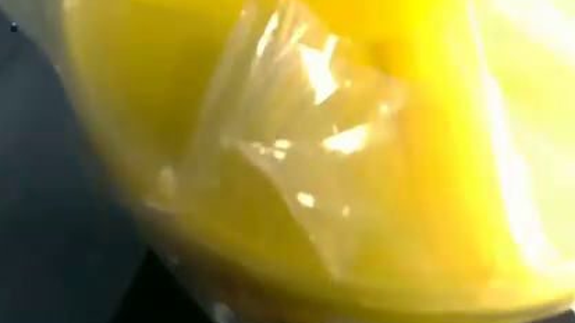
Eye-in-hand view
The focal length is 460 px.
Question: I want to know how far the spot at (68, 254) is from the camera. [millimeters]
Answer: 241 millimeters

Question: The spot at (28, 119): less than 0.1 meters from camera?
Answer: No

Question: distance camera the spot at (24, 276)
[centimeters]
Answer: 23.5 centimeters

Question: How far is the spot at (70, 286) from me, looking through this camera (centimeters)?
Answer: 23.3 centimeters

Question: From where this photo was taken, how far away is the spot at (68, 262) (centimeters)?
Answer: 23.9 centimeters

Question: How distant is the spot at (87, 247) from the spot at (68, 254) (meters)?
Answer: 0.009 meters

